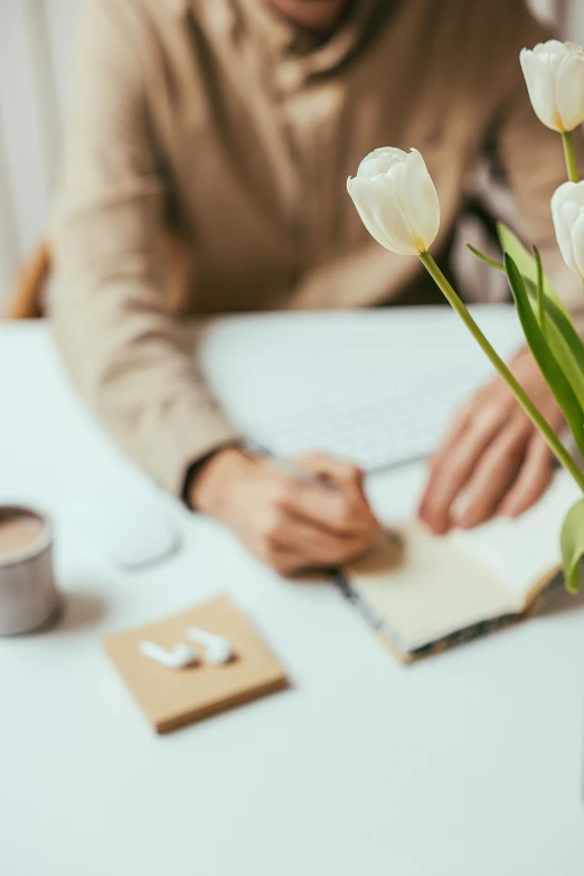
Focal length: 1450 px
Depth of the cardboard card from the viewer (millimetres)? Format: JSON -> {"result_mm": 957}
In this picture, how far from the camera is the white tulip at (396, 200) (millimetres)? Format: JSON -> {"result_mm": 711}
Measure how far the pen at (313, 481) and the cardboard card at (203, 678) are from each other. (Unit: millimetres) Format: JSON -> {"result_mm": 213}
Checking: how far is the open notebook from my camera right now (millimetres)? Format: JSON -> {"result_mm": 1037}
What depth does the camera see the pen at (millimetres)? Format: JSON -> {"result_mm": 1111}
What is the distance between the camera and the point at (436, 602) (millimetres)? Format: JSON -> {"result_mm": 1009}
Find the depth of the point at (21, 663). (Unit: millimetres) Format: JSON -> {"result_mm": 986}
